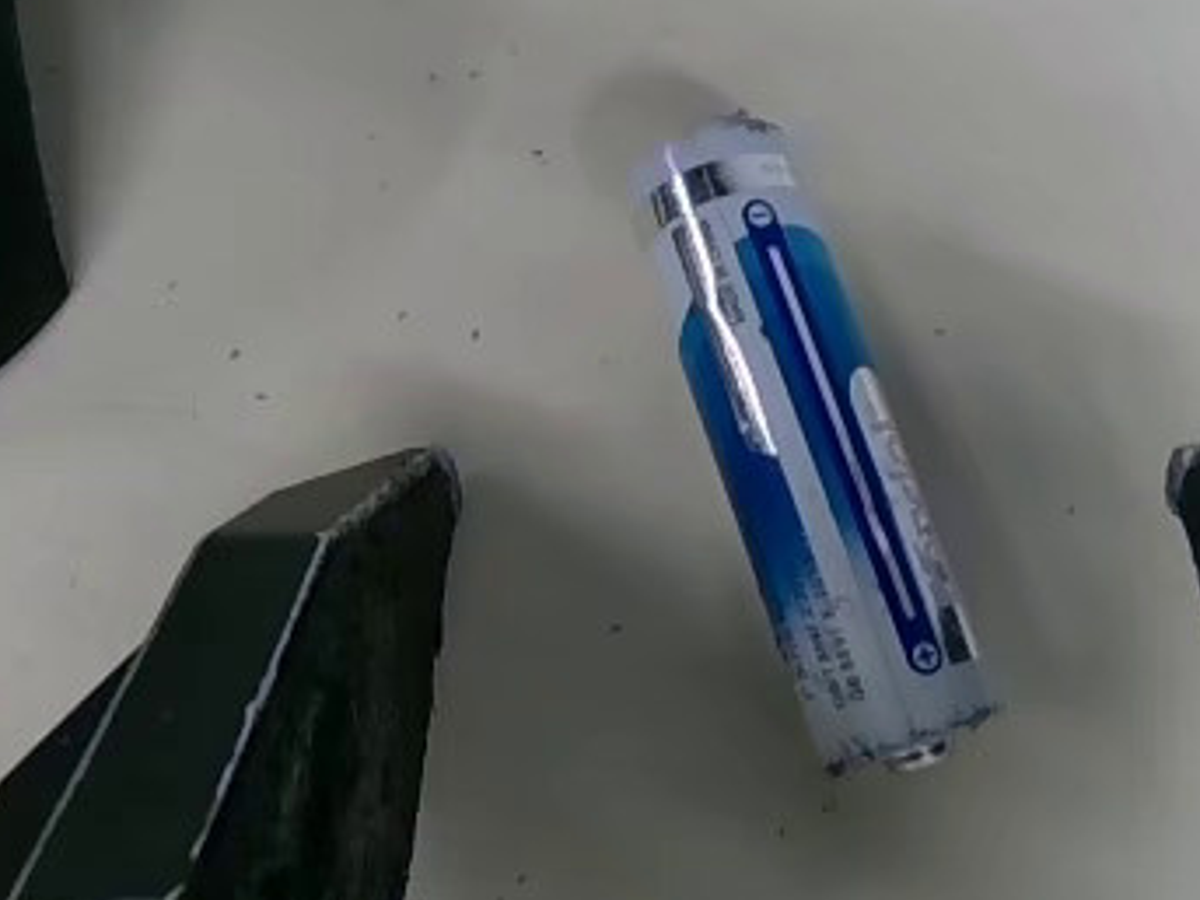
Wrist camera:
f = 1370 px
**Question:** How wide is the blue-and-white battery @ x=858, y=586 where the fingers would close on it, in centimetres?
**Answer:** Looks like 1.3 centimetres.

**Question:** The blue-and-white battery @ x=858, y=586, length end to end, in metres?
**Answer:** 0.050 metres end to end.

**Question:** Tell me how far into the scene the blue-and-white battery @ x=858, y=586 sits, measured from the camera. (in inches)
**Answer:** Somewhere near 3.8 inches.

